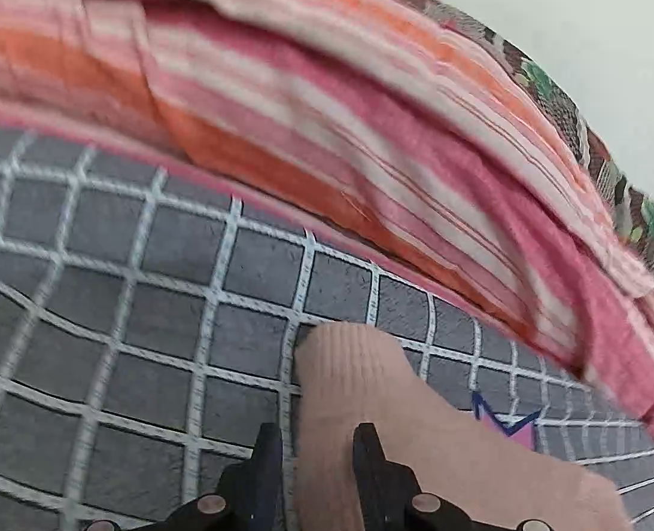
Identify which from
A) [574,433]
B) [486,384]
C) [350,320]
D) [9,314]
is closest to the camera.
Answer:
[9,314]

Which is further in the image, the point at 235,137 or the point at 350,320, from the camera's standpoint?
the point at 235,137

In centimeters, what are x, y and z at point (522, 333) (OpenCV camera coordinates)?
(18.5, 5.7, 30.8)

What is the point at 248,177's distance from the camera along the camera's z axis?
0.255m

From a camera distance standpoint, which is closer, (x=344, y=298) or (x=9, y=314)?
(x=9, y=314)

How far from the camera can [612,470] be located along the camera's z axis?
0.831 ft

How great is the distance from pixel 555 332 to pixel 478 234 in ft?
0.447

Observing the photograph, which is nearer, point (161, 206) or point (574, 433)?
point (161, 206)

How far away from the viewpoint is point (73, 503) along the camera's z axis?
0.287 ft

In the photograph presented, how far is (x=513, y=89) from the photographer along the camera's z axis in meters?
0.307

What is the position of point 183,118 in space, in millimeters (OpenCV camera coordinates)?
(-98, -109, 233)

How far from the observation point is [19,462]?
0.281 feet

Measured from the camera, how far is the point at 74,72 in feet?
0.694

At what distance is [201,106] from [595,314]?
38.3cm

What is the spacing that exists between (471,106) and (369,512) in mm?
269

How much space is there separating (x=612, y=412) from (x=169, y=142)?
501mm

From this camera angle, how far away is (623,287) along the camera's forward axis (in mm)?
300

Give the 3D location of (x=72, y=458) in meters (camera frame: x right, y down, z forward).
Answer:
(-0.098, 0.068, 0.100)

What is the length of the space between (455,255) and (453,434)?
0.157 m

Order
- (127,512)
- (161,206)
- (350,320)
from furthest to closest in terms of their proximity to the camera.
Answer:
1. (350,320)
2. (161,206)
3. (127,512)

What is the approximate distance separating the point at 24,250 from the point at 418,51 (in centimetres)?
29.6

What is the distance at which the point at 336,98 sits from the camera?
0.783 feet

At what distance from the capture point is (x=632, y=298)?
31.2 centimetres
